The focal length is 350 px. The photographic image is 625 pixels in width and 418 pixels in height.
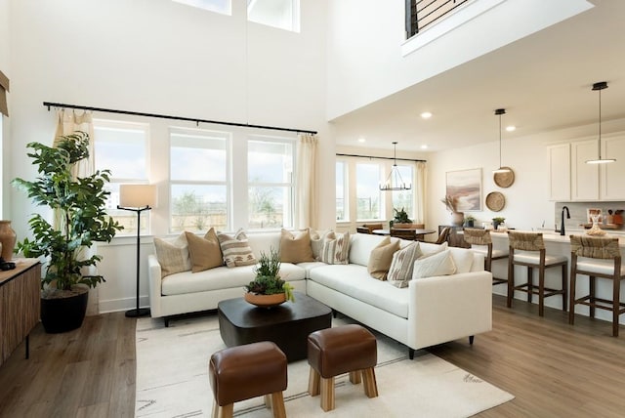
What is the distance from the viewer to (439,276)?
2.96m

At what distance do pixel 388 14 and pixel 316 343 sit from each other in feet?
13.3

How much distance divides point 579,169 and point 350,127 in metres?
3.93

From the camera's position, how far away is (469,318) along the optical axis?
3027 mm

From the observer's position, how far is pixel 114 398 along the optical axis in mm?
2312

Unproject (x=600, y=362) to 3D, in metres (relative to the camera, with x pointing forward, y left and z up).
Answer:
(2.81, -2.32, -1.24)

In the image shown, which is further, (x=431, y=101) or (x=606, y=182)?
(x=606, y=182)

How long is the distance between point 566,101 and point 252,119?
4261 millimetres

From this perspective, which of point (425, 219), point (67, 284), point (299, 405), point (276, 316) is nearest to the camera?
point (299, 405)

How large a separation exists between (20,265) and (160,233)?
1843mm

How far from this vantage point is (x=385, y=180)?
8.76m

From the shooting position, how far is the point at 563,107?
15.9 feet

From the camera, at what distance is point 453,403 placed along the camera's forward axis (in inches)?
87.9

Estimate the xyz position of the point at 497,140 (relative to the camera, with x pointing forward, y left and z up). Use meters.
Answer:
(7.47, -3.98, 1.48)

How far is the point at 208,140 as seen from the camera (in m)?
5.05

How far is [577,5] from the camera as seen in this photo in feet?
8.05

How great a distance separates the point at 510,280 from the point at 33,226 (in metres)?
5.42

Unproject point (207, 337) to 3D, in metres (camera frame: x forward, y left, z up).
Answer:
(3.40, 1.03, -1.26)

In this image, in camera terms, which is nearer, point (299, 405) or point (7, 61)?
point (299, 405)

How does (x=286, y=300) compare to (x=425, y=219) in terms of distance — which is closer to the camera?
(x=286, y=300)

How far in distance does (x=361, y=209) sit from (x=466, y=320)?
218 inches

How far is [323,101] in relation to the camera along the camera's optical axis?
581 cm

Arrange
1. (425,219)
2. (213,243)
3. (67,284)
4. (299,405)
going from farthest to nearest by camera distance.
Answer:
(425,219)
(213,243)
(67,284)
(299,405)
